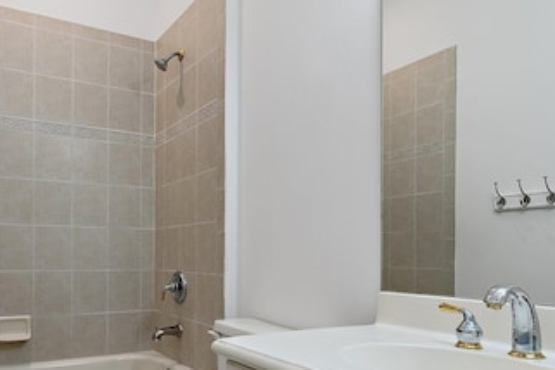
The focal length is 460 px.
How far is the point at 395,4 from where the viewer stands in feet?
4.98

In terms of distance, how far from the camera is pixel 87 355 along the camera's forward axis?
94.7 inches

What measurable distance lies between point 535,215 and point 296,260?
82 cm

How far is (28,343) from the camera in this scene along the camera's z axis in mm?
2233

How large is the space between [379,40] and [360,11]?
0.47ft

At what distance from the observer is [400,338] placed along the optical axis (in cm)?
122

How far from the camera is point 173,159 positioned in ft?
8.57

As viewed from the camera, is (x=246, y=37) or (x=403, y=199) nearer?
(x=403, y=199)

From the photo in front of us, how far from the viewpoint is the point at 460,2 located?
54.8 inches

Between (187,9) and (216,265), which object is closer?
(216,265)

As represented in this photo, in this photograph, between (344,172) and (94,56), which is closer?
(344,172)

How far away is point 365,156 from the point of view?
1.54 m

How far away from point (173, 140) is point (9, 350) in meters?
1.46

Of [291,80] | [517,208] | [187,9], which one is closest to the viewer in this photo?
[517,208]

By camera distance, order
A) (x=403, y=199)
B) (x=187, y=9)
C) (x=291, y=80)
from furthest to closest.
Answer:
1. (x=187, y=9)
2. (x=291, y=80)
3. (x=403, y=199)

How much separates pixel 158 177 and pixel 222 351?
187 cm

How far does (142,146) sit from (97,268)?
0.79m

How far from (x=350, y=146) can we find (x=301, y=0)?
63 centimetres

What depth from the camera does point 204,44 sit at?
7.83ft

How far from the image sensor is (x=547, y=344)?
1050 millimetres

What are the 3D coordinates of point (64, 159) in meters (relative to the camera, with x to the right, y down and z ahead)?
(-1.20, -0.14, 2.49)

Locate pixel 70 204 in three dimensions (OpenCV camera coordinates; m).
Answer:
(-1.18, 0.11, 2.47)

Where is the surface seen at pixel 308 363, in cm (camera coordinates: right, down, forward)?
(6, 35, 87)
